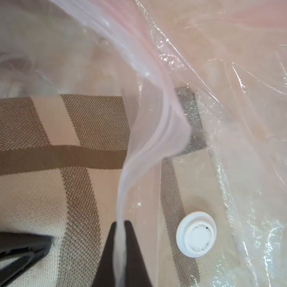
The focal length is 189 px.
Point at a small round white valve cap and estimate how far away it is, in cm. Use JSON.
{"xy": [195, 236], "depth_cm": 25.6}
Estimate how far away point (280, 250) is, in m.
0.25
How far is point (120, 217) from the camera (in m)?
0.10
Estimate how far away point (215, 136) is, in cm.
28.9
